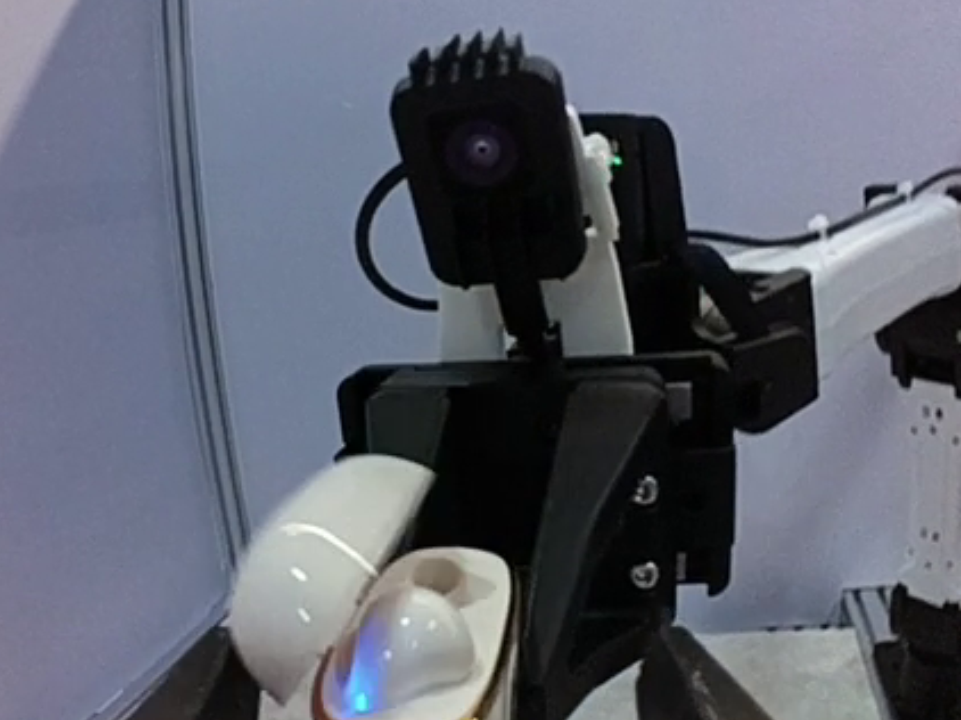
### I'm the arm. In my wrist camera, how far is the white charging case near (413, 643) above or below where I'm pointing? Reply in plain English.
Roughly 1.6 cm up.

### Per the end effector's camera, does it need to go up or down to point at the lid near (310, 563)? Reply in plain English.
Up, in the camera frame.

### How far does the white charging case near (413, 643) sit to either side of the jaws? Reply in plain English.
From here, 0.4 cm left.

### The lid near (310, 563) sits on which side of the fingers, left or right? Reply in plain English.
Looks like left.

